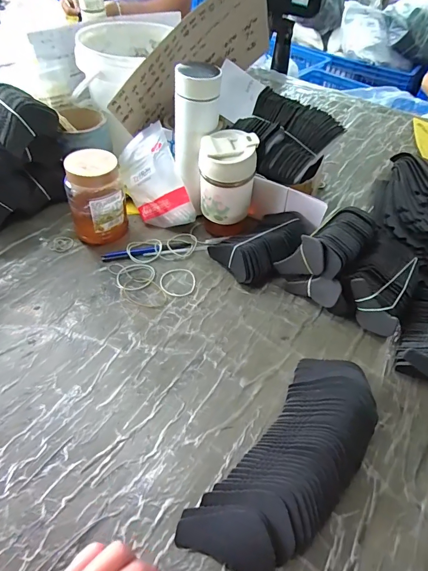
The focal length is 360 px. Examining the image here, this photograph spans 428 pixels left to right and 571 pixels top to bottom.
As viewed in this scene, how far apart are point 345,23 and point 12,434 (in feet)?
9.164

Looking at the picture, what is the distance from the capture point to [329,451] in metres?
0.354

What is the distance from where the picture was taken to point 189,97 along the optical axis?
19.73 inches

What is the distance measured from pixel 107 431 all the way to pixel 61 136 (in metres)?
0.492

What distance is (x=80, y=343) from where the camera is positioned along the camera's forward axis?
0.458 metres

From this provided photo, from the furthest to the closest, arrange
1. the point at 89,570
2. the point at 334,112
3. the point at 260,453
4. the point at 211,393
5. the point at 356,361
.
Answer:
1. the point at 334,112
2. the point at 356,361
3. the point at 211,393
4. the point at 260,453
5. the point at 89,570

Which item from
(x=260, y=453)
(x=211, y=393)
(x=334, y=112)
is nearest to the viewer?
(x=260, y=453)

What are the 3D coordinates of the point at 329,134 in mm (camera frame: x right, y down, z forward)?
(185, -241, 581)

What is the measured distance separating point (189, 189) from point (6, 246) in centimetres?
29.9

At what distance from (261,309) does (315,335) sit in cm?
8.2

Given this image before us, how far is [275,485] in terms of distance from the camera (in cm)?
33.7

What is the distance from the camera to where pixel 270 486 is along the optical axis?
0.338 meters

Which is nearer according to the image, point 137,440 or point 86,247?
point 137,440

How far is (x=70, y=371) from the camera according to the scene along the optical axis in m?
0.431

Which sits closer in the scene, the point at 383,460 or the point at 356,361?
the point at 383,460

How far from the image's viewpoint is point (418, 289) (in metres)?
0.514

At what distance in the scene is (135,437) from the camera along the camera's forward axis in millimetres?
385

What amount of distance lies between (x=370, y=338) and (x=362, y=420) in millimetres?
145

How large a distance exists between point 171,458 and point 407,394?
0.962 ft

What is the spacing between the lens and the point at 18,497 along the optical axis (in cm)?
34.1

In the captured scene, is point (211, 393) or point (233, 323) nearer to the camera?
point (211, 393)

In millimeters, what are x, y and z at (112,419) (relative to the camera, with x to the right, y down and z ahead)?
(-111, 146, 396)

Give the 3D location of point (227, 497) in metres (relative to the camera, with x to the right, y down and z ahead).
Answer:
(0.013, 0.197, 0.337)
